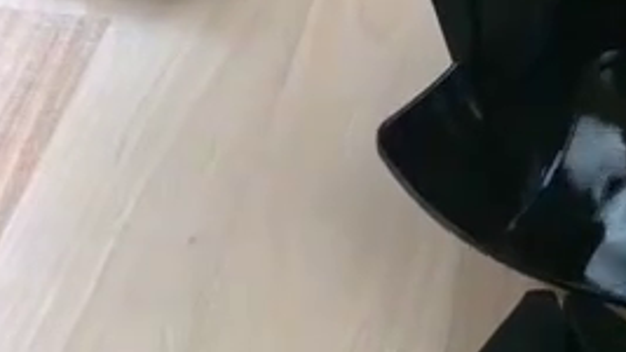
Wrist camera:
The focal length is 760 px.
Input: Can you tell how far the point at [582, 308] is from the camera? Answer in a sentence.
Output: The camera sees the point at [582, 308] at a depth of 9.5 centimeters.
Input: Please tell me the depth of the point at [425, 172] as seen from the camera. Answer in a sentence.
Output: The camera is separated from the point at [425, 172] by 13.2 centimeters.
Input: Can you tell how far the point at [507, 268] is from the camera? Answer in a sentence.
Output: The point at [507, 268] is at a depth of 14.4 centimeters.
